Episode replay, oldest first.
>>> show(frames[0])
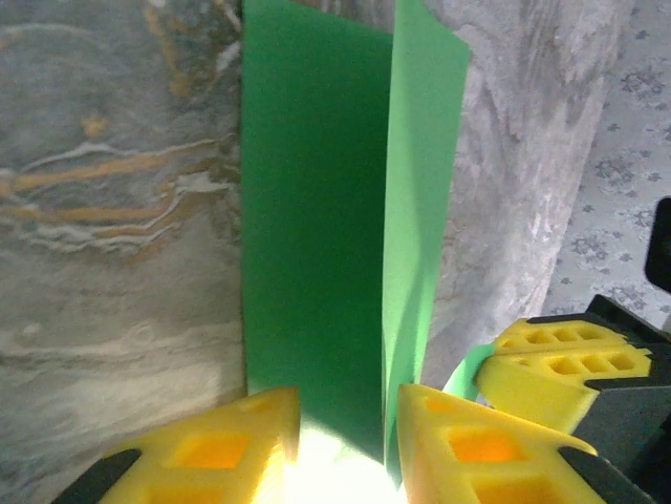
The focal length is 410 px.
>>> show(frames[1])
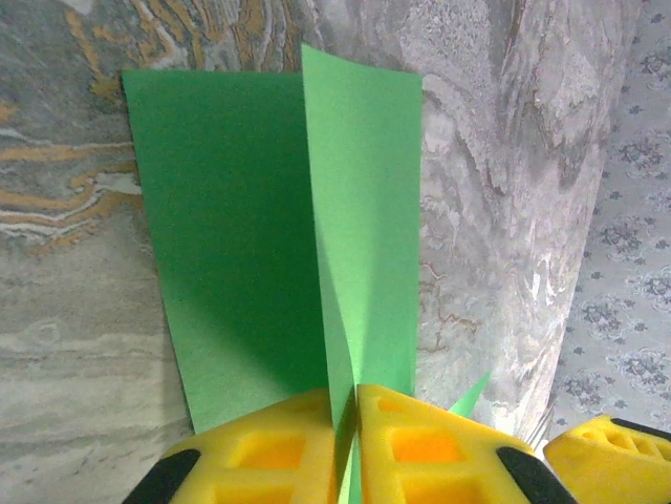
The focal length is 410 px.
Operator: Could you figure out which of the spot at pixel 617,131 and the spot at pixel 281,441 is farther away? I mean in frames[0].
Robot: the spot at pixel 617,131
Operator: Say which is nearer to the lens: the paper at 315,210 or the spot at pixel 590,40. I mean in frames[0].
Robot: the paper at 315,210
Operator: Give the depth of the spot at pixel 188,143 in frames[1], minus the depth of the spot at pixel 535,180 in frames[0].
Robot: -8.6 inches
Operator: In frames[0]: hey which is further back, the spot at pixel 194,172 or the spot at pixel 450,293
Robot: the spot at pixel 450,293
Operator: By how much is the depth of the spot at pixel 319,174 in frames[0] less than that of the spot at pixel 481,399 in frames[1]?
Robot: 8.1 inches
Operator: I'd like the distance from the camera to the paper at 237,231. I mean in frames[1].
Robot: about 3.6 inches
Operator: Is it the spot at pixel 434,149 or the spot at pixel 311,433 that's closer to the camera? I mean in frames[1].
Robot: the spot at pixel 311,433
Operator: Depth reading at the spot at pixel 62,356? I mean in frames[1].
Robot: about 2.7 inches
